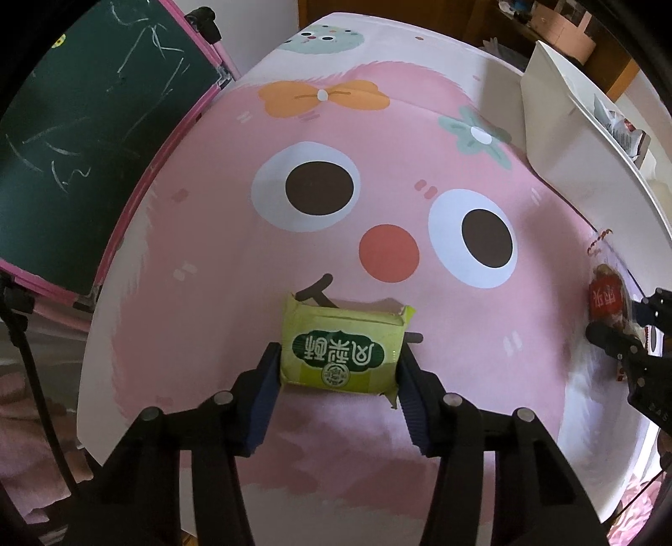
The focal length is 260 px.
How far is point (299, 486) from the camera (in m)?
0.107
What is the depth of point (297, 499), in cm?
10.5
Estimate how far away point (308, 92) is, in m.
0.174
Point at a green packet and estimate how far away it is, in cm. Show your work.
Position in the image: (334, 349)
Edges: (282, 332), (399, 356)
Size in the image = sqrt((399 - 282)**2 + (356 - 332)**2) = 119 px
True size ~ 5.1 cm
Distance = focal length * true size / size in the image = 260 * 5.1 / 119 = 11.1 cm
